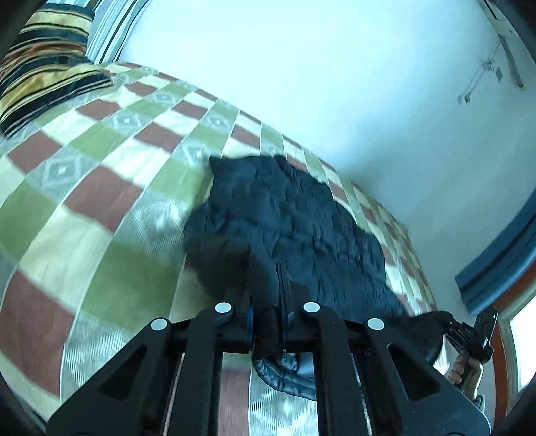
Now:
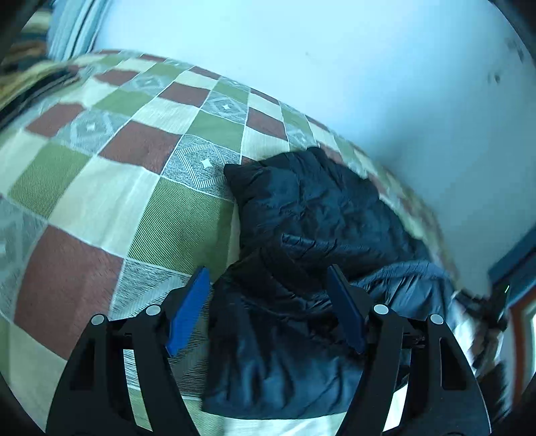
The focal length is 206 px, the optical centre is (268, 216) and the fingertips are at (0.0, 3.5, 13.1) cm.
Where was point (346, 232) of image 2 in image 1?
[285, 205]
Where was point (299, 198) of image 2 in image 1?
[253, 182]
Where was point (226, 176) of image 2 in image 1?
[210, 162]
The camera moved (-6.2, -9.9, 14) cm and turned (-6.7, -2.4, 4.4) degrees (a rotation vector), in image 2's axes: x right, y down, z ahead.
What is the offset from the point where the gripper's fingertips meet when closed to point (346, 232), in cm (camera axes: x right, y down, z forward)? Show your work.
In image 1: (285, 205)
Lens distortion: too large to triangulate
Estimated depth ≈ 27.7 cm
Right of the camera ≈ 11.0 cm
Down from the camera ≈ 2.3 cm
Offset = (right, down, depth) − fingertips = (11.0, 2.3, 27.7) − (0.0, 3.5, 13.1) = (11.0, -1.2, 14.6) cm
Between the fingers? no
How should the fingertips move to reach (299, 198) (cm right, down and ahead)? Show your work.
In image 1: (253, 182)
Lens distortion: small
Corrected for the turn = (253, 182) rotated by (6.7, 2.4, -4.4) degrees = (258, 158)
Disparity in x = 258 − 299 = -41 px
Pixels from centre = 258 − 268 = -10 px
Depth = (focal length × move right − pixels from centre × move ahead) ÷ disparity = (206 × (-6.2) − (-10) × 14) ÷ (-41) = (-1277.2 − (-140)) ÷ (-41) = -1137.2 ÷ (-41) = 27.7 cm
Right of the camera = (x − centre x) × depth ÷ focal length = (299 − 268) × 27.7 ÷ 206 = 4.2 cm
Down from the camera = (y − centre y) × depth ÷ focal length = (198 − 216) × 27.7 ÷ 206 = -2.4 cm
Offset = (right, down, depth) − fingertips = (4.2, -2.4, 27.7) − (0.0, 3.5, 13.1) = (4.2, -5.9, 14.6) cm
Between the fingers? no
